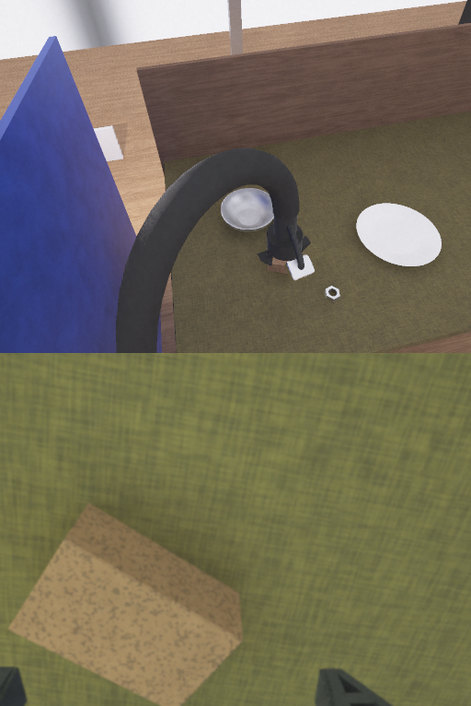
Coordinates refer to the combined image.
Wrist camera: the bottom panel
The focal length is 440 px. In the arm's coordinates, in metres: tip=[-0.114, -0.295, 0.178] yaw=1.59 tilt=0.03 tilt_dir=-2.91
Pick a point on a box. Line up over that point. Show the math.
Box: at (131, 611)
Going straight down, the gripper lands at: (192, 507)
Offset right in the image ≈ -0.023 m
Offset up in the image ≈ -0.030 m
Image right, in the arm's axes = (cos(yaw), sin(yaw)) = (cos(1.59), sin(1.59)) = (-0.019, 1.000)
Image up, in the arm's axes = (-sin(yaw), cos(yaw)) = (-1.000, -0.019)
Move = offset right · image right + offset up · image up = -0.023 · (-0.019, 1.000) + (-0.030) · (-1.000, -0.019) = (0.030, -0.022) m
Goal = tip + move = (-0.114, -0.295) + (0.030, -0.022) = (-0.084, -0.317) m
Distance to move = √(0.030² + (-0.022)²) = 0.037 m
Lined up before moving (within 0.02 m)? 0.037 ≥ 0.02, so no
